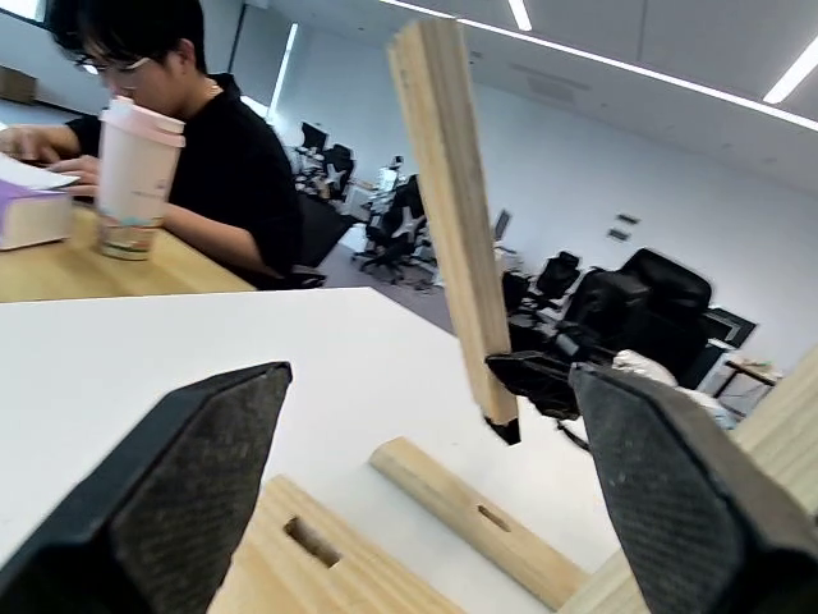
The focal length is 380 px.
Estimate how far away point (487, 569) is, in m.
0.284
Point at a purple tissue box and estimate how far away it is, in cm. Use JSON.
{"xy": [35, 216], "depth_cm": 45.3}
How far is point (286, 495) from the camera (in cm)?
23.3
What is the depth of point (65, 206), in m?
0.484
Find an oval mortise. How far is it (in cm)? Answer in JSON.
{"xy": [304, 536], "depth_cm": 21.9}
